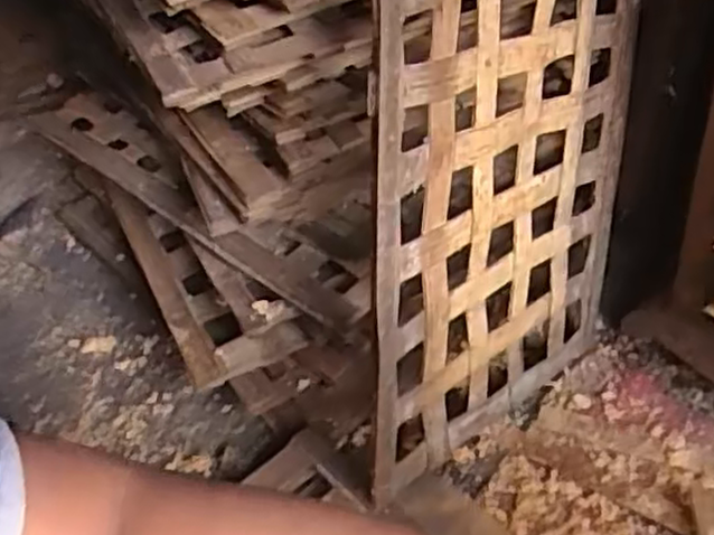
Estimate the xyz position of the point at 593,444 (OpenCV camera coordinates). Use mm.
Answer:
(237, 176, 835)

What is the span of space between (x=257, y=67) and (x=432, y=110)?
0.452ft

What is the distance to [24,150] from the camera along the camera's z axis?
53.96 inches

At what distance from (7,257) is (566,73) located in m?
0.77

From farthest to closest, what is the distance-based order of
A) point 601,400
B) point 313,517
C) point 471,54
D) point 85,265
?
point 85,265 > point 601,400 > point 471,54 > point 313,517

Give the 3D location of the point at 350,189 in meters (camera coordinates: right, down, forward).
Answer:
(-0.006, -0.077, 0.801)

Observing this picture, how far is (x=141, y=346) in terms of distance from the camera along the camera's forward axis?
0.98m

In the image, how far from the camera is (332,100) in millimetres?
733

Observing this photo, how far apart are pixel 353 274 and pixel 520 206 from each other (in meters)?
0.17

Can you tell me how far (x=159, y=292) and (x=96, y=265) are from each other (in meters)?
0.23

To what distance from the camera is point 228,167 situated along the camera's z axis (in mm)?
754

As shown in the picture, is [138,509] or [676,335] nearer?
[138,509]

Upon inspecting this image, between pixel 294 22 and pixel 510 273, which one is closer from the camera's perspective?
pixel 294 22

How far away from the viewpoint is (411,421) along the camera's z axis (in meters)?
0.75

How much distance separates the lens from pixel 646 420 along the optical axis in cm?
85.6

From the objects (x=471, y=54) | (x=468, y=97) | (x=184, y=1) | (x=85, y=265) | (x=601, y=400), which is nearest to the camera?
(x=184, y=1)

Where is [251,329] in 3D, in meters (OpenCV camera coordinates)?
(-0.099, 0.057, 0.772)

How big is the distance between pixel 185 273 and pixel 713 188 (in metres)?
0.58

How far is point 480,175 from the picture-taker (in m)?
0.69

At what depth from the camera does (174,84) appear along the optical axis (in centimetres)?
59.8

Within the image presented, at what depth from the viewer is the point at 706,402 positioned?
34.97 inches

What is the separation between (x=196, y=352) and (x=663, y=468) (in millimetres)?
472

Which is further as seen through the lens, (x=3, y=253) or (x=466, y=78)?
(x=3, y=253)
